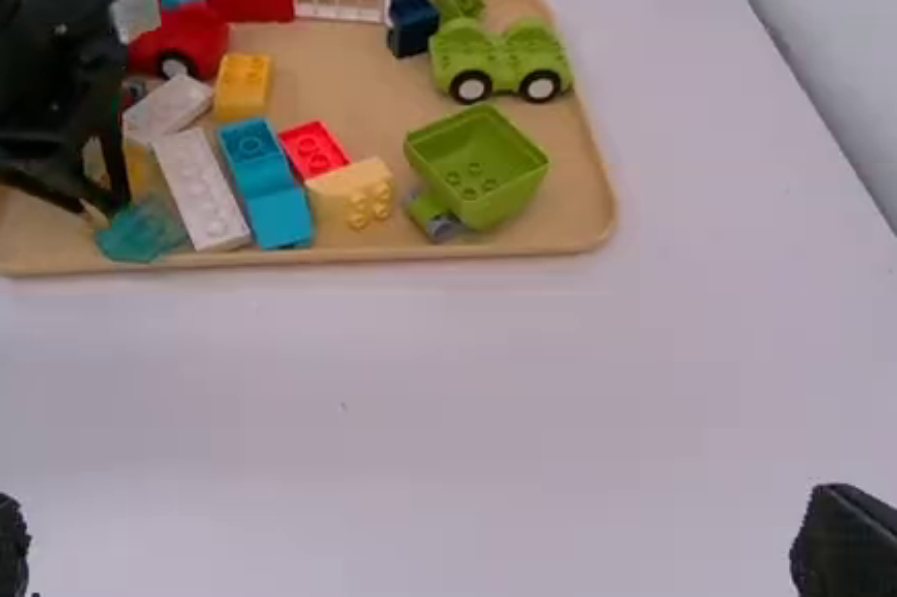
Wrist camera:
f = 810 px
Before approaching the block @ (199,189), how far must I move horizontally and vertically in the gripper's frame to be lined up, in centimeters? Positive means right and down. -12.7, 10.9
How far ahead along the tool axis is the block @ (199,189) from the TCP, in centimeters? 37.2
